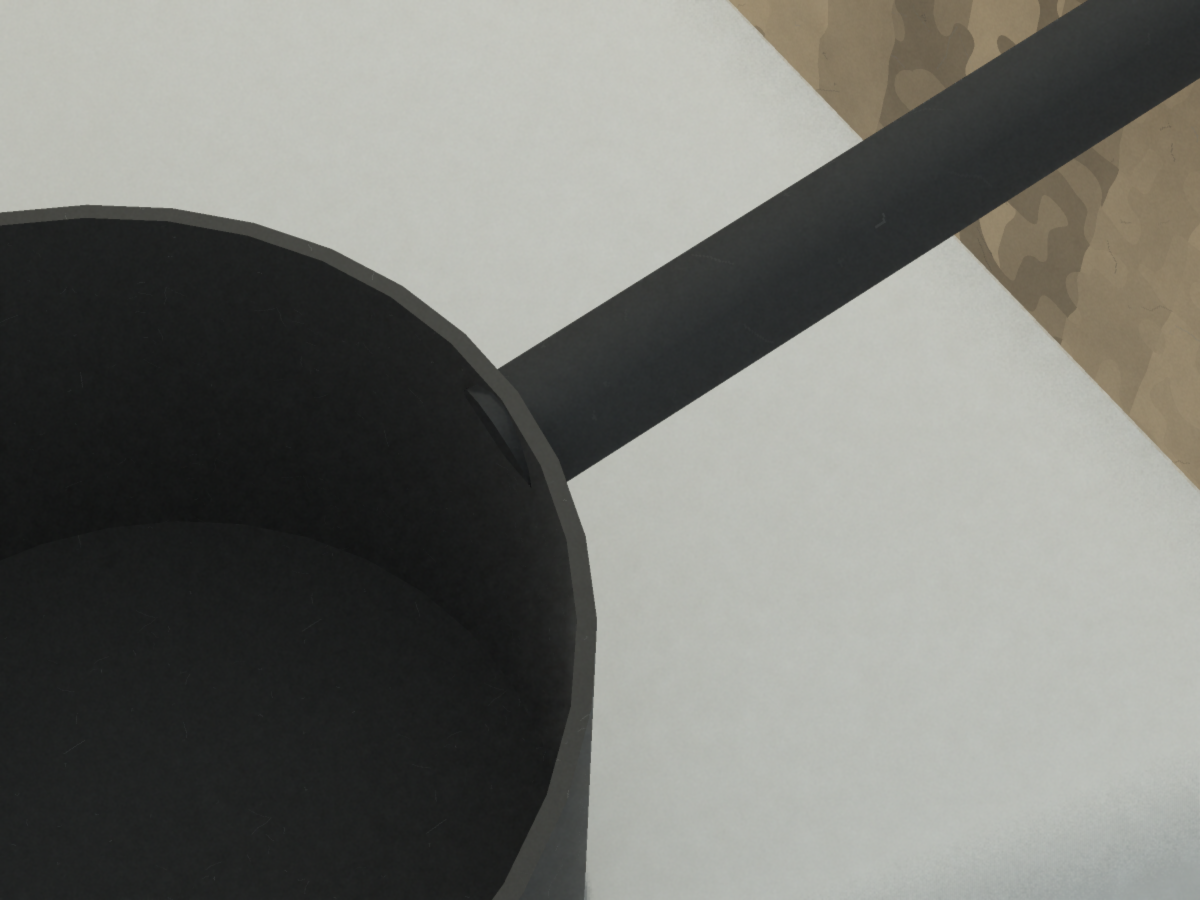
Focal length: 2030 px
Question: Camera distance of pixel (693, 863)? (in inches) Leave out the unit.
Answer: 15.0

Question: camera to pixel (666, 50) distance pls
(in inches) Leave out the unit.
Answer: 19.8

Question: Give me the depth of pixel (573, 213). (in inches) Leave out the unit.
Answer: 18.6

